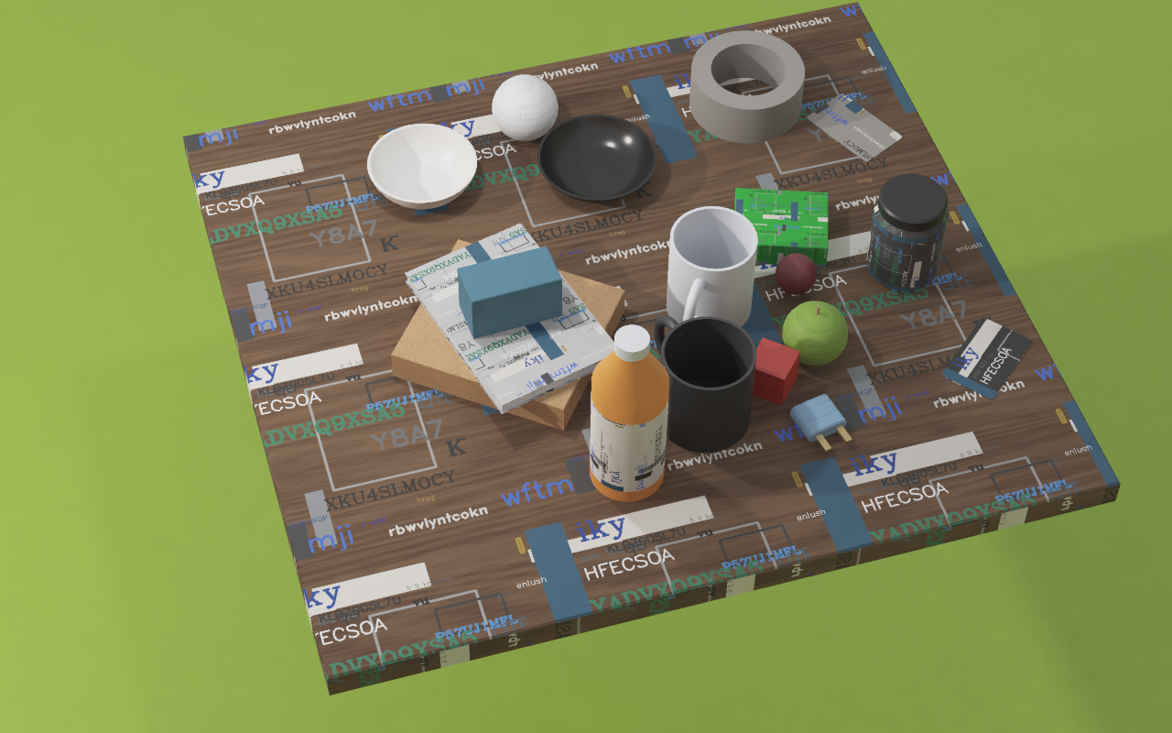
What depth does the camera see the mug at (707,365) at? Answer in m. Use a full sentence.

The camera is separated from the mug at (707,365) by 2.17 m.

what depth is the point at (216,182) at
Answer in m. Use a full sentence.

Measured from the camera, the point at (216,182) is 2.35 m away.

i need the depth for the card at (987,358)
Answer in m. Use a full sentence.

From where the picture was taken, the card at (987,358) is about 2.21 m away.

